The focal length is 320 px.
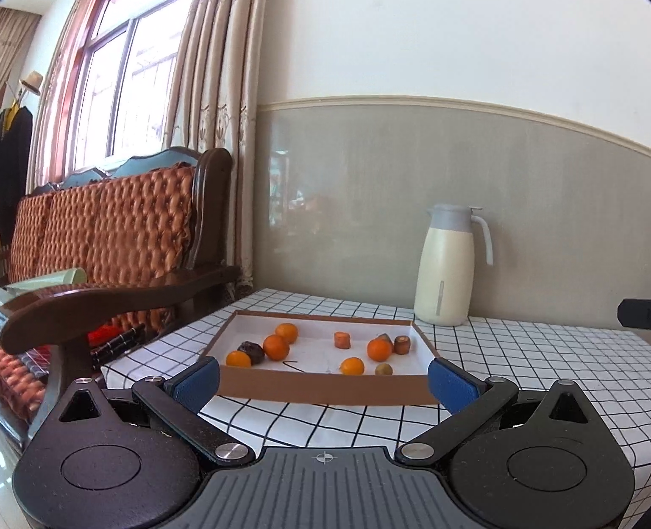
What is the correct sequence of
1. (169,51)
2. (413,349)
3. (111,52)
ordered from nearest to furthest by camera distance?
(413,349) < (169,51) < (111,52)

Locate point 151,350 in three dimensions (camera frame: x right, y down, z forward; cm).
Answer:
(-29.3, 14.0, 46.1)

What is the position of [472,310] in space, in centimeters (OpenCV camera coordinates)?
(39.3, 12.0, 77.7)

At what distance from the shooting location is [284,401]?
0.370m

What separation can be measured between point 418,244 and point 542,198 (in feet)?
1.227

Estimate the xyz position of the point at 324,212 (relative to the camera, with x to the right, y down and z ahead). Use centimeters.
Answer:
(-0.4, -14.5, 87.1)

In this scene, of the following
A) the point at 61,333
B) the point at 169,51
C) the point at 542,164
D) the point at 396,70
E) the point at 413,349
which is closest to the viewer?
the point at 61,333

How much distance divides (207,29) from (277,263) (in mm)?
840

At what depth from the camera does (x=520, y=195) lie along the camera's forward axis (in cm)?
70.3

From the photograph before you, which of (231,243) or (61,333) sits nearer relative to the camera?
(61,333)

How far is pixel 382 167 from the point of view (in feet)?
2.646

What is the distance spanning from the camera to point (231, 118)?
84.1 cm

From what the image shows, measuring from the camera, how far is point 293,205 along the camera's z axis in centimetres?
89.4

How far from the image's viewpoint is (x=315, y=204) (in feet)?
2.870

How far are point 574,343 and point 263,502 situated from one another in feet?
2.629

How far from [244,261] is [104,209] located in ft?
1.839

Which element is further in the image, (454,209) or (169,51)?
(169,51)

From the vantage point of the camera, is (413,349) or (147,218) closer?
(413,349)

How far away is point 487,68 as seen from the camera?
679mm

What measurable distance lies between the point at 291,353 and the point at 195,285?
31.8 cm

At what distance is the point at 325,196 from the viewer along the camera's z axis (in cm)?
86.4

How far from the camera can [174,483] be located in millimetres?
44

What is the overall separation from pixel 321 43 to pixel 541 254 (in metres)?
0.887
